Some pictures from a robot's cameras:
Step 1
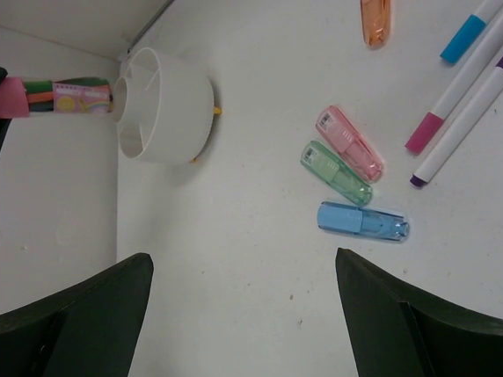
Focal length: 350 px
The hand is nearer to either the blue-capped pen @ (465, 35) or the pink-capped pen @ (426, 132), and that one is the pink-capped pen.
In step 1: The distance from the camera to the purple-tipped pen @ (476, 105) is 23 cm.
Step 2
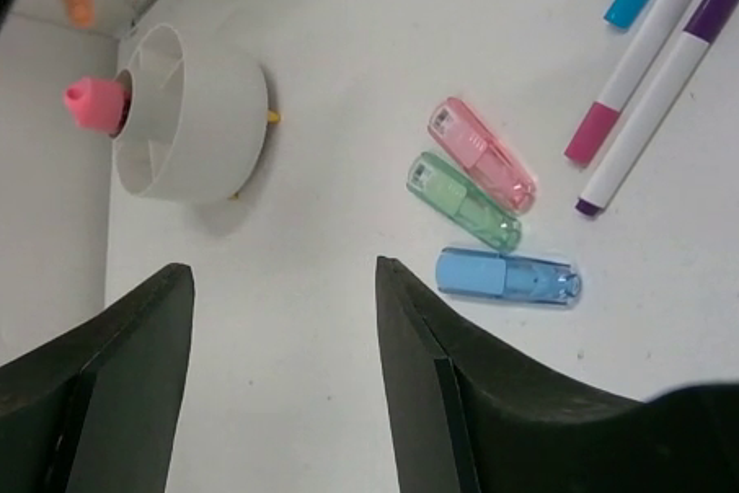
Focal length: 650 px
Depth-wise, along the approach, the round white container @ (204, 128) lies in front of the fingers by 28 cm.
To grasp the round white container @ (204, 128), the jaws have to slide left.
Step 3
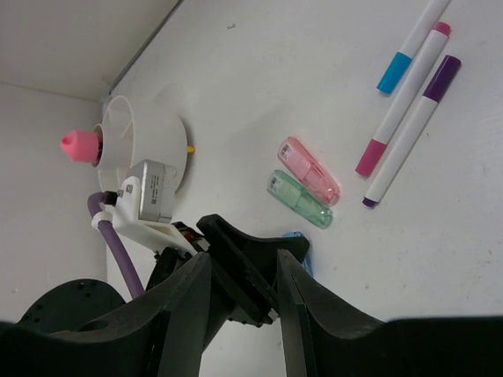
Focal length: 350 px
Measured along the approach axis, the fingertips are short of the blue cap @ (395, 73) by 18 cm.
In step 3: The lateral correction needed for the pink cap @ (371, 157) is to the right.
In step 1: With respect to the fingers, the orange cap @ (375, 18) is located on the right.
